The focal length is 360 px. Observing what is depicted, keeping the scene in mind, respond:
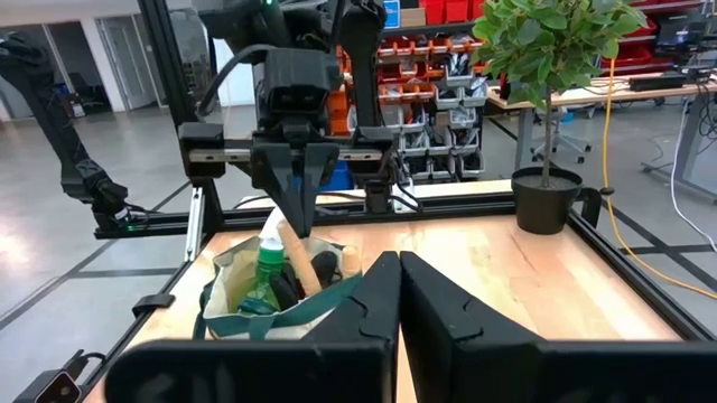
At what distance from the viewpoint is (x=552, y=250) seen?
0.62 meters

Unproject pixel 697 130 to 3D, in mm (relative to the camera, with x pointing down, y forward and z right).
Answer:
(-511, 2423, 2271)

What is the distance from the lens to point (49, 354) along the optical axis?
67.58 inches

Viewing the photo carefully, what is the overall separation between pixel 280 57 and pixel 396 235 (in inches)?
19.30

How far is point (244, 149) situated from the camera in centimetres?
31.3

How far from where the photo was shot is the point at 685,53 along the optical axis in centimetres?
276.5

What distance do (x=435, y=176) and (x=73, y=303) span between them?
2.33m

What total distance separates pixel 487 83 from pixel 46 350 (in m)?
2.80

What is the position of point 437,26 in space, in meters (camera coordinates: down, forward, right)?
(-1.079, 2.163, 0.460)

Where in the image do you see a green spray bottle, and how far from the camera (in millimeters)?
(270, 265), 391 millimeters

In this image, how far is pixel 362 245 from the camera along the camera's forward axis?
699mm

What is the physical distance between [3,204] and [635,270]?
202.47 inches

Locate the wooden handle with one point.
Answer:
(288, 237)

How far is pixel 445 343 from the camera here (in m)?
0.06

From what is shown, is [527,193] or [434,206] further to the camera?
[434,206]

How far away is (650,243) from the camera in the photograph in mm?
2085

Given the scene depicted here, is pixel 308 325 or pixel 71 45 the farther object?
pixel 71 45

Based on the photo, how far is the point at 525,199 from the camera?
65.7 centimetres

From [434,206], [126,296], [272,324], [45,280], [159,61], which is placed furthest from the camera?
[45,280]
